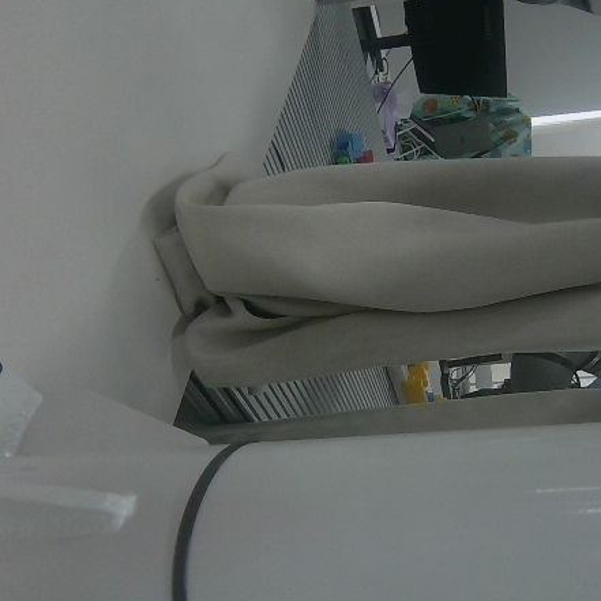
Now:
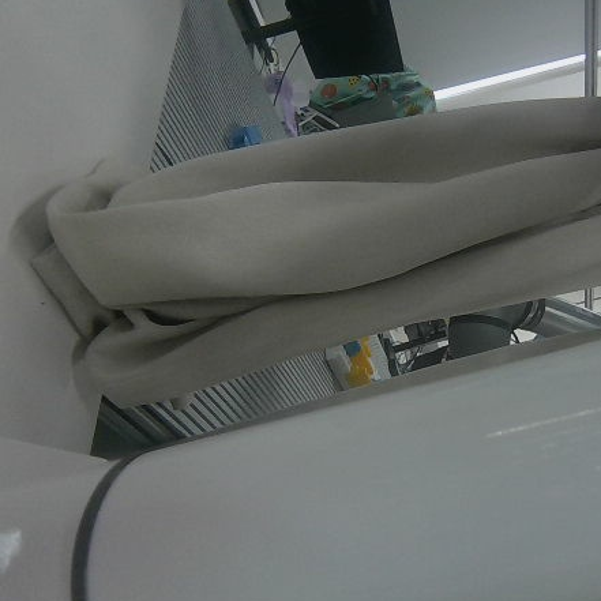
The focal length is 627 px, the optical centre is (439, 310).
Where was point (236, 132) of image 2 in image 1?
[341, 138]
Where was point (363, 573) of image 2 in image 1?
[431, 594]
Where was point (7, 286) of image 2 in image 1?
[131, 261]
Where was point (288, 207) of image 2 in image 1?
[390, 227]
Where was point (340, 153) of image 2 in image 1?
[445, 182]
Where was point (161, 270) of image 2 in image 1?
[267, 268]
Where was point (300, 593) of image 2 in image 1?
[372, 600]
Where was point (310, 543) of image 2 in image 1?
[388, 556]
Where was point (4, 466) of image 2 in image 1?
[116, 429]
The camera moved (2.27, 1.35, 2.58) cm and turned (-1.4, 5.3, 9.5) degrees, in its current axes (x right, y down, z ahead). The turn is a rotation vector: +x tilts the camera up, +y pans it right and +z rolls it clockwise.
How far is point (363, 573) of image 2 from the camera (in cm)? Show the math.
Same point in image 1: (431, 594)
Lens distortion: small
With the camera's turn undone = (431, 594) rotated by (1.4, -5.3, -9.5) degrees = (419, 579)
Disparity in x = 419 - 363 = 56 px
Pixels from centre = 419 - 439 = -20 px
Depth = (focal length * move right - pixels from centre * move ahead) / disparity = (627 * 2.27 - (-20) * 2.58) / 56 = (1423.29 - (-51.6)) / 56 = 1474.89 / 56 = 26.3 cm
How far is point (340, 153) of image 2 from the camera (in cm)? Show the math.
Same point in image 1: (445, 182)
Lens distortion: small
With the camera's turn undone = (445, 182) rotated by (1.4, -5.3, -9.5) degrees = (364, 171)
Disparity in x = 364 - 340 = 24 px
Pixels from centre = 364 - 439 = -75 px
Depth = (focal length * move right - pixels from centre * move ahead) / disparity = (627 * 2.27 - (-75) * 2.58) / 24 = (1423.29 - (-193.5)) / 24 = 1616.79 / 24 = 67.4 cm
